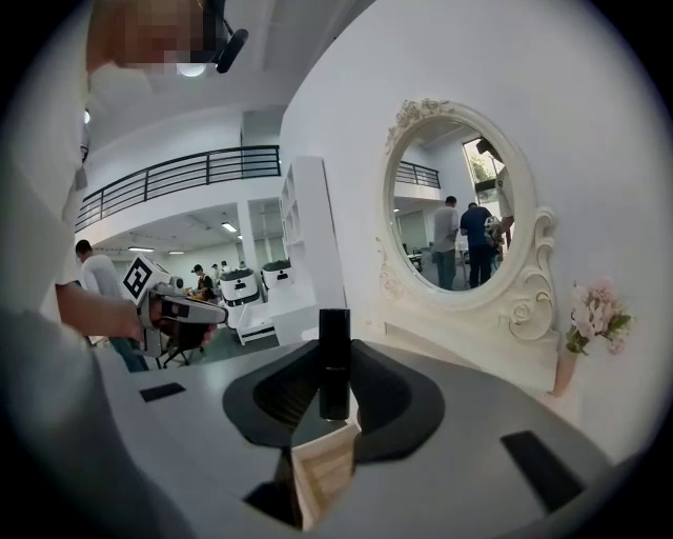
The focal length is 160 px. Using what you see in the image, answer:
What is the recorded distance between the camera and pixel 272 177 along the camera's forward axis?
9.505 feet

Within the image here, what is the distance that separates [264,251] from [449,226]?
4395mm

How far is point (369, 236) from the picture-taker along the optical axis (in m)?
0.807

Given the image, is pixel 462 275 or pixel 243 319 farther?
pixel 243 319

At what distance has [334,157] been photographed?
0.964 m

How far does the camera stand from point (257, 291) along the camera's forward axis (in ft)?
7.957

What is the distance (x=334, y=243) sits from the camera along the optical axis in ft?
4.061

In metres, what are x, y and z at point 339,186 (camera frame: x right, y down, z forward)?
(0.016, -0.520, 1.005)

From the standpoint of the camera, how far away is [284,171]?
8.828 ft

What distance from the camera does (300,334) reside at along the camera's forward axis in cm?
115.3

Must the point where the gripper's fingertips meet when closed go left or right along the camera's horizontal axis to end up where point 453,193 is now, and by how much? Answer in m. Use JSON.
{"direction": "right", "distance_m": 0.367}

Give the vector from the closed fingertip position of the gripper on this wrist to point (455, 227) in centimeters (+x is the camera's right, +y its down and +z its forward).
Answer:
(37.9, -16.7, 31.7)

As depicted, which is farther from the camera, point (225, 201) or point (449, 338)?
point (225, 201)

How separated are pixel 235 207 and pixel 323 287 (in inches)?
115.04

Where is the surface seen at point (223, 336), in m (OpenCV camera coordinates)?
(-1.985, 1.259, 2.312)

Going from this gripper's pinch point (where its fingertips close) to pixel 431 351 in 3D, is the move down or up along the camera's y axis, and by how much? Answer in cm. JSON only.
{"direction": "down", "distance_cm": 24.8}

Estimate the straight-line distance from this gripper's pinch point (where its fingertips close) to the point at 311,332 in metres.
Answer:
0.752

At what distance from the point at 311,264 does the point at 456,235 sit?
0.940 m

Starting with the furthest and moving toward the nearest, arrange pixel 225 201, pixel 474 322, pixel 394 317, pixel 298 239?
pixel 225 201
pixel 298 239
pixel 394 317
pixel 474 322

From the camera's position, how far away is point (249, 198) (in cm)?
277.7

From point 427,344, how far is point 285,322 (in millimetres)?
941

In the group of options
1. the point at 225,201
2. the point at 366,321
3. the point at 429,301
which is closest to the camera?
the point at 429,301

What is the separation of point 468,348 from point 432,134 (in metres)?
0.649

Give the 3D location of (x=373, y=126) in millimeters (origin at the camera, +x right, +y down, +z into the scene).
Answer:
(166, -617, 573)

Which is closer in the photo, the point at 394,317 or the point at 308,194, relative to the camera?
the point at 394,317

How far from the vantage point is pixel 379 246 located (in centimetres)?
74.0

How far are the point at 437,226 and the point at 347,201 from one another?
0.598m
